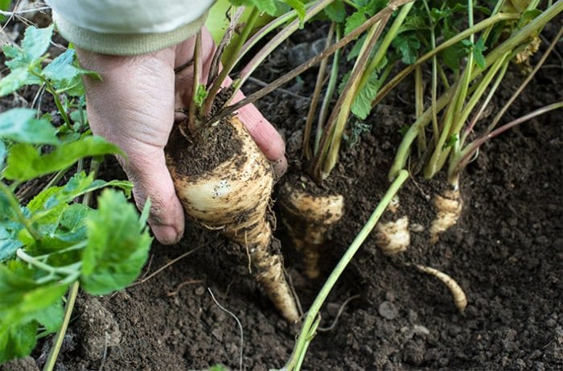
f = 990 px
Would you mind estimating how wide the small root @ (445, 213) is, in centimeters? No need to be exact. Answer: 2 centimeters
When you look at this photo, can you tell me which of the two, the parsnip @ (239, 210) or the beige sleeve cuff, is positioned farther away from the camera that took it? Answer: the parsnip
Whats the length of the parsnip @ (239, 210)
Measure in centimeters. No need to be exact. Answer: 16 centimeters
